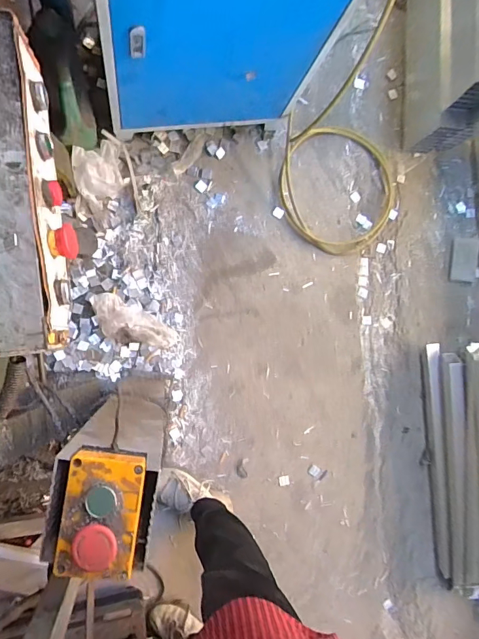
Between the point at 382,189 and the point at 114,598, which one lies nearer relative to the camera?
the point at 114,598

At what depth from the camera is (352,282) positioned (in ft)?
4.26

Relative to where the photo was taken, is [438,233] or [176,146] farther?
[438,233]

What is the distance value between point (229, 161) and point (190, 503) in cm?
94.4

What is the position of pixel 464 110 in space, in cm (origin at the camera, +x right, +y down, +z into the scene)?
(55.8, -52.3, 115.0)

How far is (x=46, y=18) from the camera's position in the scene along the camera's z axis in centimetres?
83.4

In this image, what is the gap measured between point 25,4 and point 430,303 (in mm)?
1400

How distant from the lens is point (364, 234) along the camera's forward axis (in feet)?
4.28

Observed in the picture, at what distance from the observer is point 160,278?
3.835 ft

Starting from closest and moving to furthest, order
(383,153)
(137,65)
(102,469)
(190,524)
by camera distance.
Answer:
(102,469), (137,65), (190,524), (383,153)

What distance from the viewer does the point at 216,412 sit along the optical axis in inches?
46.68

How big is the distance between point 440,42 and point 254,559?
1.37 metres

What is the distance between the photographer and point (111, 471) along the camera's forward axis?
1.275 feet

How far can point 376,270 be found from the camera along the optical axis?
4.322ft

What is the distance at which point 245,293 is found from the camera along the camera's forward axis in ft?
4.04

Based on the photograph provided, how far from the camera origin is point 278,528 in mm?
1214

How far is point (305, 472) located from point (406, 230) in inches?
30.40

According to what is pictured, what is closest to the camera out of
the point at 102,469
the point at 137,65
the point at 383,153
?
the point at 102,469

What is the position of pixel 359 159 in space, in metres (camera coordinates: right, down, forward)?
(0.343, -0.464, 1.303)

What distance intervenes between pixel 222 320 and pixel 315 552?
0.72m

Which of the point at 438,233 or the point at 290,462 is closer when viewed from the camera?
the point at 290,462

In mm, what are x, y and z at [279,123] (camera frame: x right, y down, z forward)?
(104, -550, 1234)

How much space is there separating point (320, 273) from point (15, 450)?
932 millimetres
